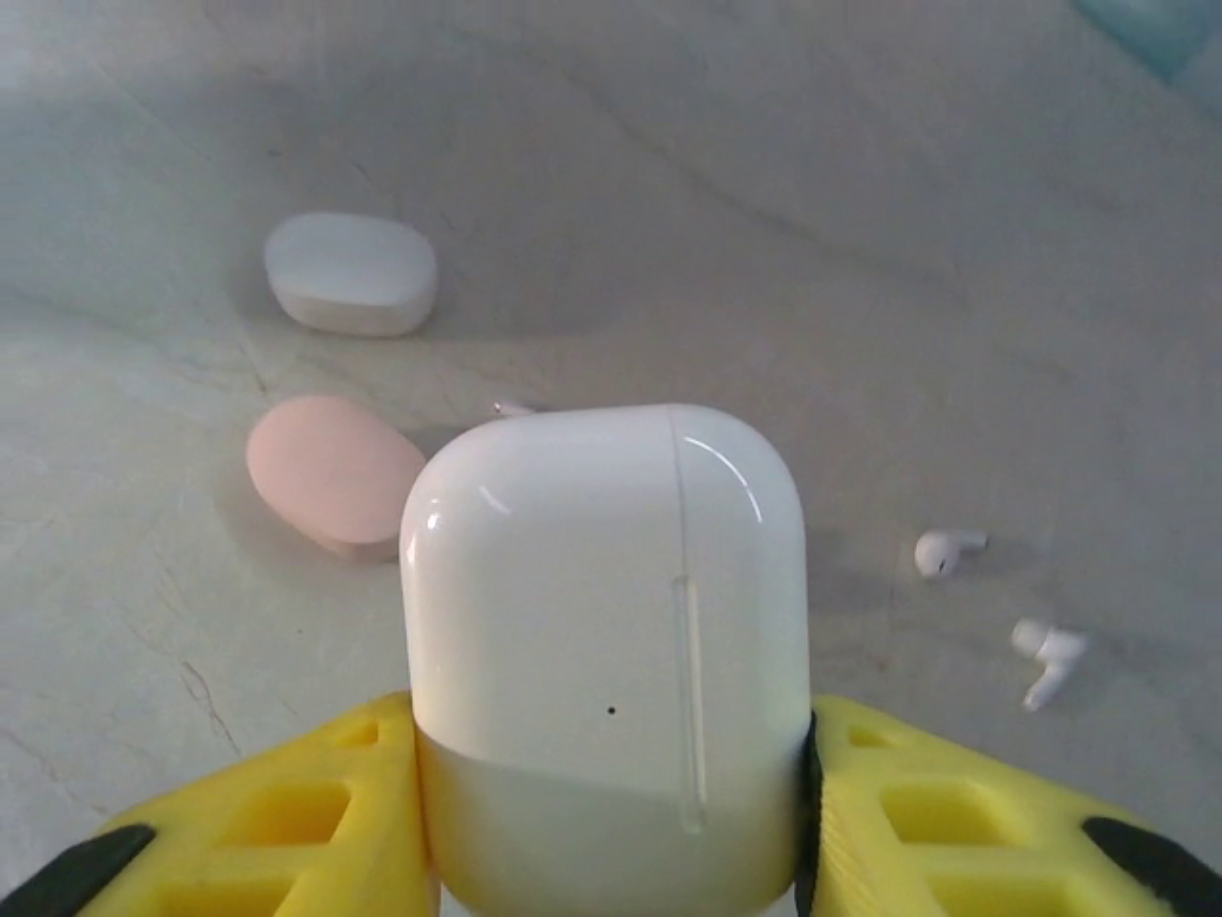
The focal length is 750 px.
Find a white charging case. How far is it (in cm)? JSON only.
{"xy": [604, 562], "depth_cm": 7.5}
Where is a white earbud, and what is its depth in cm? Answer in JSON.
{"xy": [1054, 648], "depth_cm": 26.1}
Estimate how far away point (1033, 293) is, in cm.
35.7
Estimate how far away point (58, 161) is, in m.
0.290
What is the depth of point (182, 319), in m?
0.269
